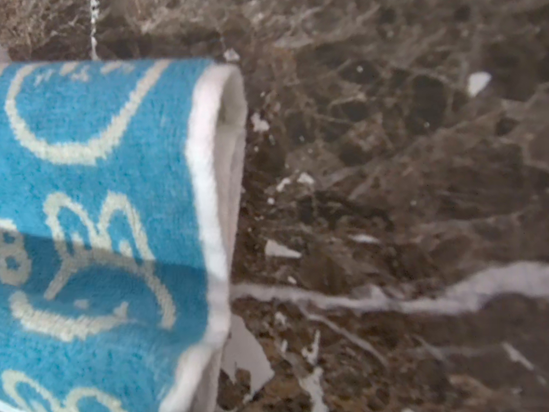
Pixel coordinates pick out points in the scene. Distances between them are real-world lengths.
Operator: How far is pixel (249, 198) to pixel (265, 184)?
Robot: 0.006 metres
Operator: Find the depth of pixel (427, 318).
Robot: 0.105 metres
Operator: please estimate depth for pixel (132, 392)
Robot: 0.085 metres
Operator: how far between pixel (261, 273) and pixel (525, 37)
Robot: 0.081 metres
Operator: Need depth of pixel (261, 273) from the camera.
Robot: 0.111 metres
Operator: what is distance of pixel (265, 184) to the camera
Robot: 0.110 metres
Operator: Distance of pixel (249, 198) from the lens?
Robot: 0.110 metres
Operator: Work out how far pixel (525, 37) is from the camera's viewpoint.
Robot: 0.101 metres
